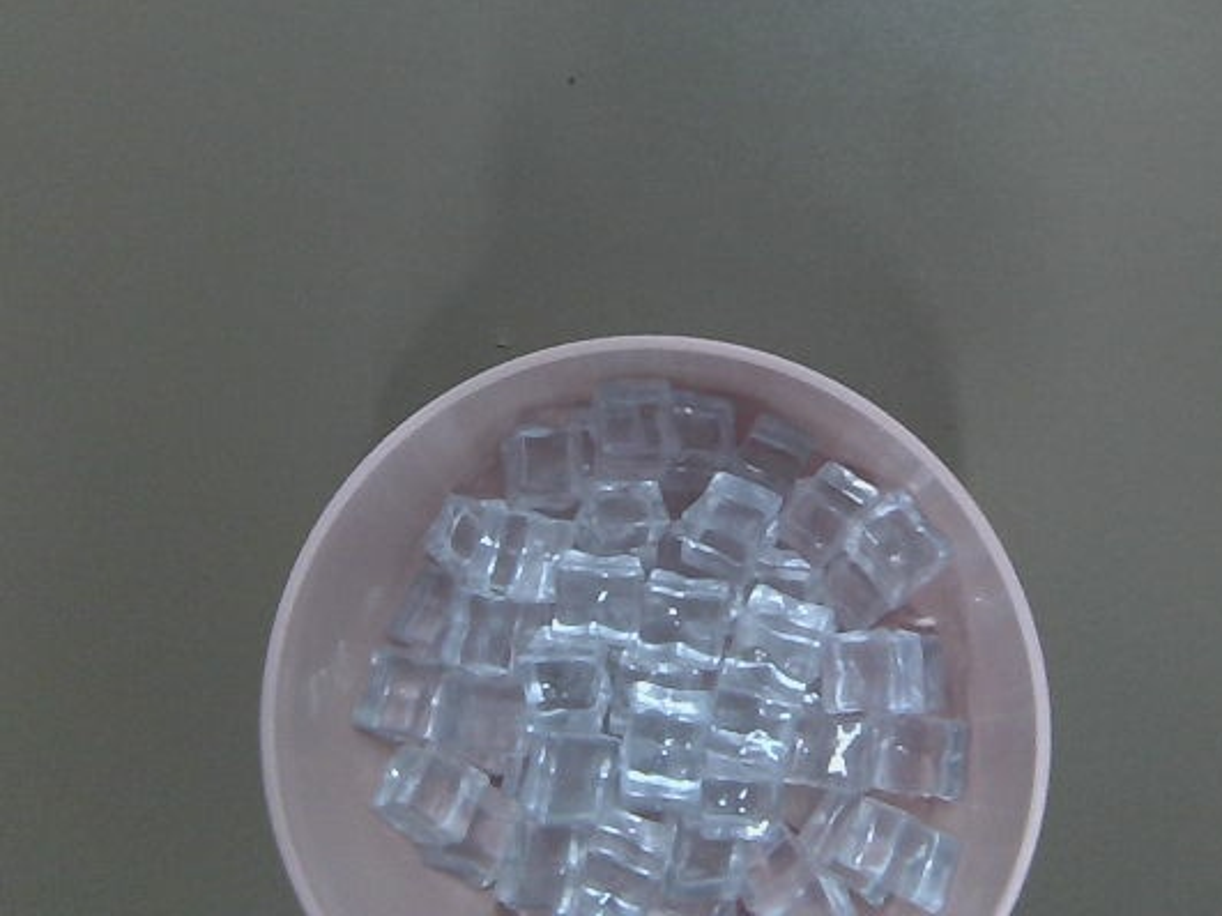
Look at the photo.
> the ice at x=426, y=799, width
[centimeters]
2.8 cm.
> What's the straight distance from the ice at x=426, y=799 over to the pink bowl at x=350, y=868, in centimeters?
2.5 cm.
